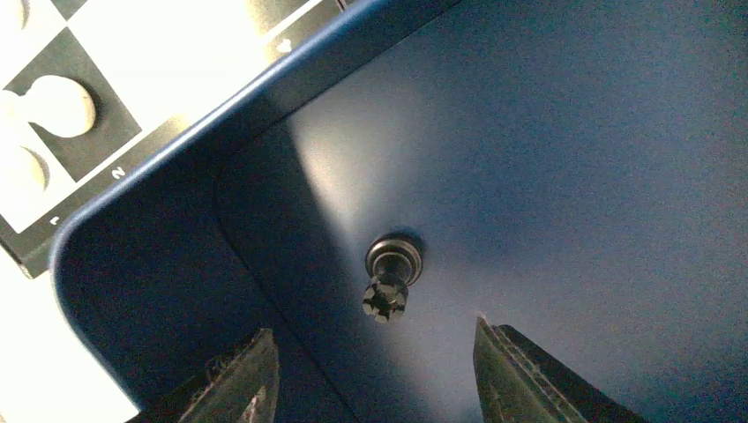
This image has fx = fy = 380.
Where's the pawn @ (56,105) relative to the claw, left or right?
Left
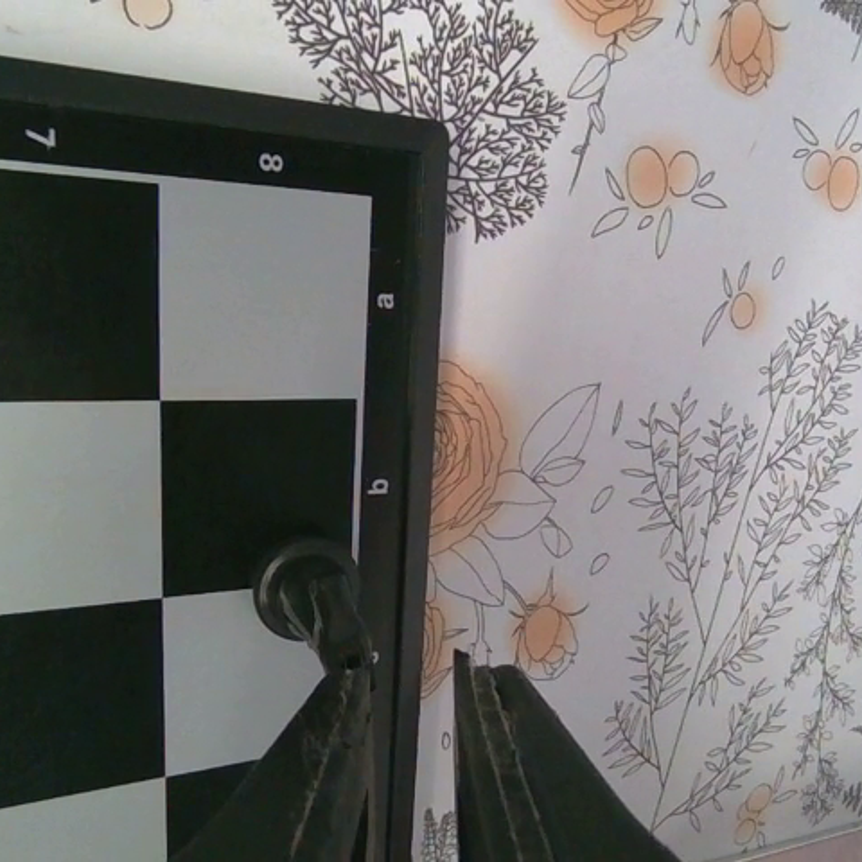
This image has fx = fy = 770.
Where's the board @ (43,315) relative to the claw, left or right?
Left
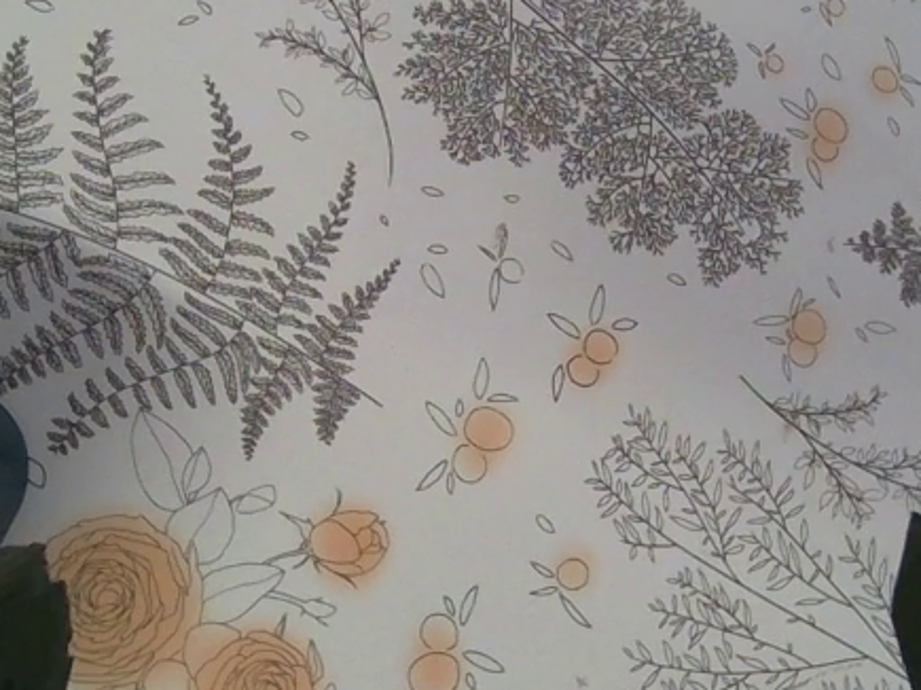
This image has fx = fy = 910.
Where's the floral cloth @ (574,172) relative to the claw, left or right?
Right
